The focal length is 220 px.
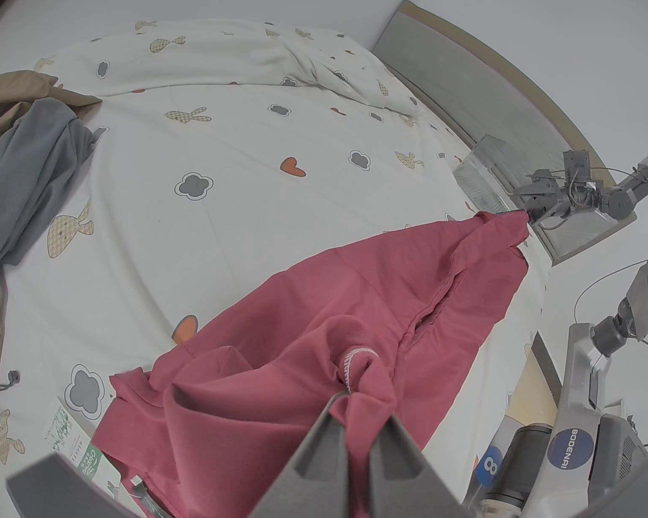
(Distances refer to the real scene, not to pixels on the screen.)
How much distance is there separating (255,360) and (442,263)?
0.258 meters

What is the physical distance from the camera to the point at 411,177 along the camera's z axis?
0.432 metres

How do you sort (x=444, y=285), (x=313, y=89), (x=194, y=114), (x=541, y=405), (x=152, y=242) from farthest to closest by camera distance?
(x=541, y=405) > (x=313, y=89) > (x=194, y=114) > (x=444, y=285) > (x=152, y=242)

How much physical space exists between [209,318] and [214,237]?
89 millimetres

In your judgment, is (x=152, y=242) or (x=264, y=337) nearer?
(x=264, y=337)

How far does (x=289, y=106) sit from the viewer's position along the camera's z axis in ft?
1.377

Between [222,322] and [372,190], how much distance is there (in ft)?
0.999

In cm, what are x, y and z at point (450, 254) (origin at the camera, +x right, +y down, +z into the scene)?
(18.2, -1.0, 28.7)

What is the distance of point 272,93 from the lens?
1.405ft

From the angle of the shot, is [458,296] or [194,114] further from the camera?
[194,114]

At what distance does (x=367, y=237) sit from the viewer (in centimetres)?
30.2

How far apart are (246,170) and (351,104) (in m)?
0.413

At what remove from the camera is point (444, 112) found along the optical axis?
852mm

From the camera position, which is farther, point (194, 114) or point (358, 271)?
point (194, 114)

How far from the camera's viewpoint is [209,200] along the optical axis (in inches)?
9.87

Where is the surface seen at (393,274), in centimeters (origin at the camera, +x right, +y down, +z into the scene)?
(7.9, 1.7, 24.4)

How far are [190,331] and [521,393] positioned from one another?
1.292 metres

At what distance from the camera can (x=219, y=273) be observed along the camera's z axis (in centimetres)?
21.4

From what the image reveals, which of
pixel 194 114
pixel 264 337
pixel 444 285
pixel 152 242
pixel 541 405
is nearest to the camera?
pixel 264 337

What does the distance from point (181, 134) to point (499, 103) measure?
1.091 metres

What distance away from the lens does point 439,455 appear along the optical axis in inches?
6.86

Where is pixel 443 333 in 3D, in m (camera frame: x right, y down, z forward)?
(0.149, 0.093, 0.240)

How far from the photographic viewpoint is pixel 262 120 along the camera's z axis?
1.196ft
